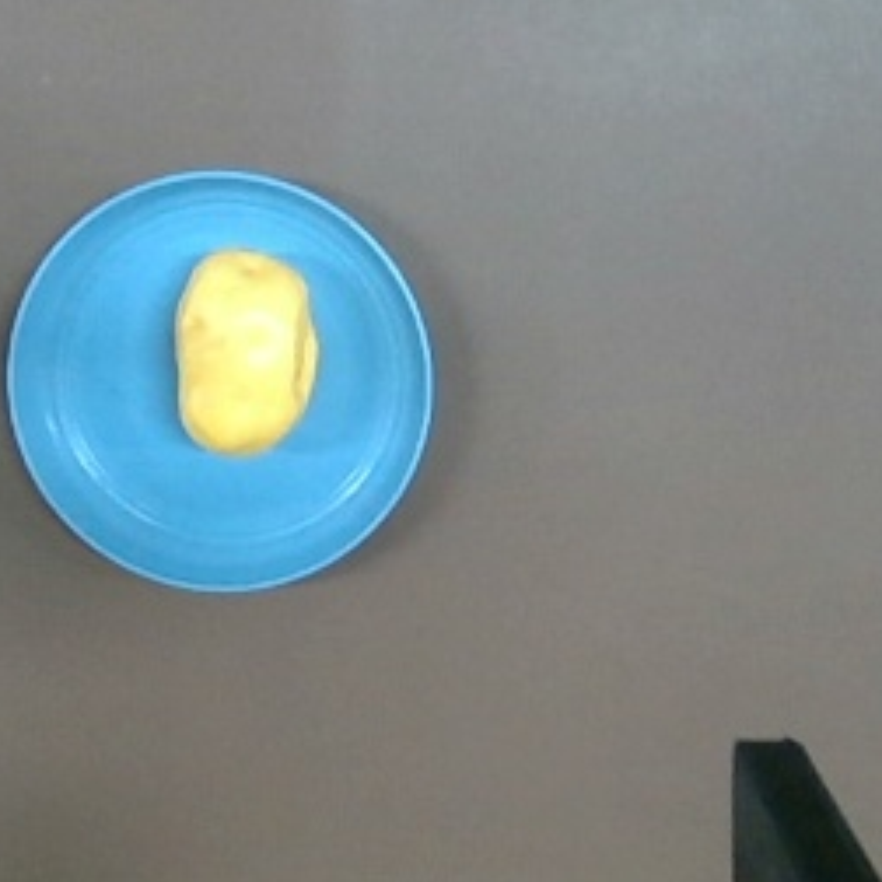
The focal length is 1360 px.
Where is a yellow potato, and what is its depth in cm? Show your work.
Location: (250, 348)
Edges: (246, 250), (246, 453)
Apparent span = 453 − 250 = 203 px
Physical span ≈ 9.1 cm
Depth = focal length × physical span ÷ apparent span = 1360 × 9.1 ÷ 203 = 61.0 cm
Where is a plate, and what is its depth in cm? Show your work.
Location: (187, 516)
Edges: (8, 381), (432, 381)
Apparent span = 432 − 8 = 424 px
Physical span ≈ 19.8 cm
Depth = focal length × physical span ÷ apparent span = 1360 × 19.8 ÷ 424 = 63.5 cm
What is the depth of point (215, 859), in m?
0.68
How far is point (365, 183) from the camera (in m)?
0.64
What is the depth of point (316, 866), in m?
0.68
